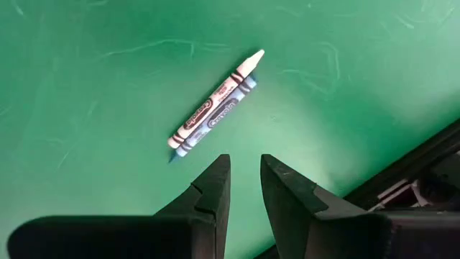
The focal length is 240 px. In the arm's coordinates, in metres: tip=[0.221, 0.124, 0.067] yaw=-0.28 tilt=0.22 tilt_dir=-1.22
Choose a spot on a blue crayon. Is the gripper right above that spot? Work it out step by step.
Blue crayon: pixel (221, 113)
Spot straight below the gripper: (232, 106)
Error right in the picture: about -0.008 m
Error up in the picture: about -0.005 m
Picture right, in the arm's axes = (cos(yaw), sin(yaw)) = (cos(-0.28), sin(-0.28)) = (0.961, -0.276)
Picture up, in the arm's axes = (-sin(yaw), cos(yaw)) = (0.276, 0.961)
Move = error right * picture right + error up * picture up = -0.008 * (0.961, -0.276) + (-0.005) * (0.276, 0.961) = (-0.009, -0.003) m
Target = tip + move = (0.221, 0.124) + (-0.009, -0.003) = (0.212, 0.121) m
Distance to move = sqrt((-0.009)^2 + (-0.003)^2) = 0.009 m
Lined up (within 0.02 m)? 0.009 < 0.02, so yes
